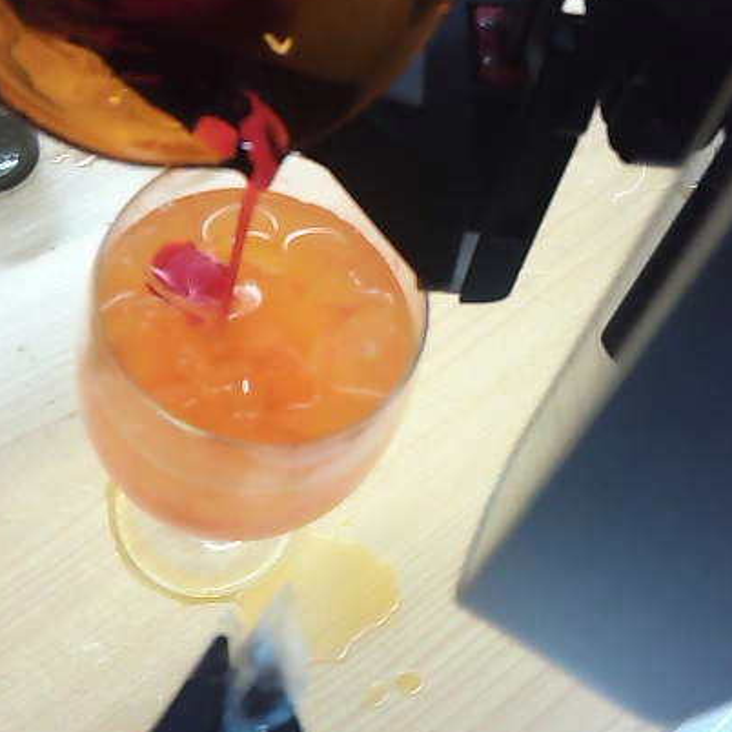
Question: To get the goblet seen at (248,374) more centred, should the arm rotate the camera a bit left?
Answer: yes

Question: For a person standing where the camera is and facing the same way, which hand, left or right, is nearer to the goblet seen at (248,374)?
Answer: left

